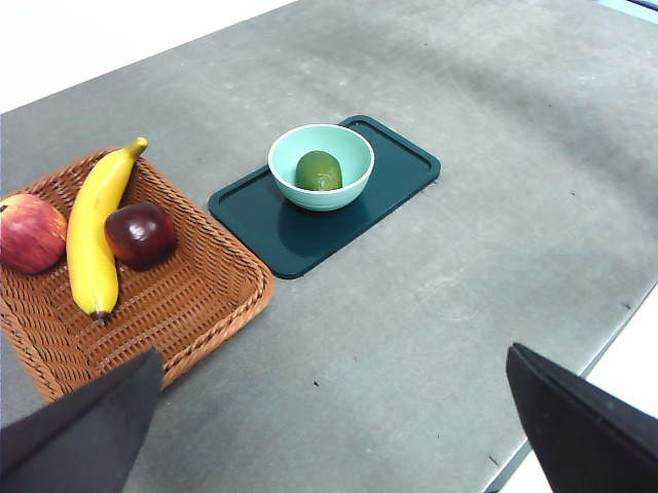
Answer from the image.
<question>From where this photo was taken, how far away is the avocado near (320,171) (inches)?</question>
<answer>about 20.2 inches</answer>
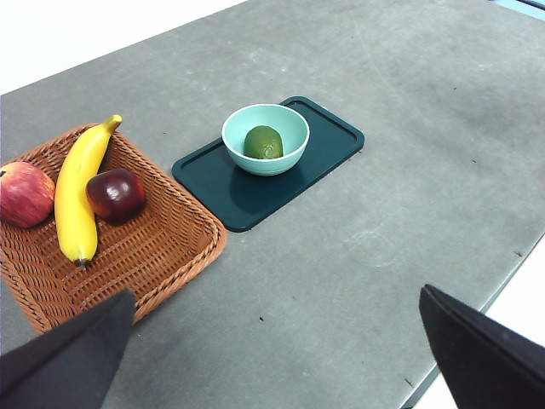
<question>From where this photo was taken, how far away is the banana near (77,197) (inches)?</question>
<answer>about 17.9 inches</answer>
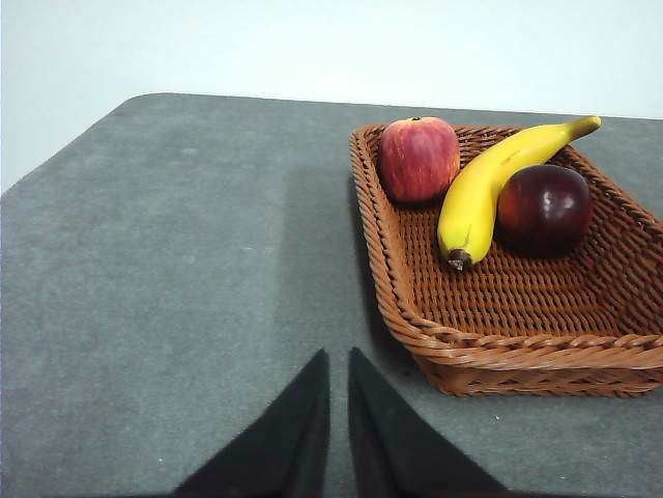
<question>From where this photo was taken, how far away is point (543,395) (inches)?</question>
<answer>about 10.1 inches</answer>
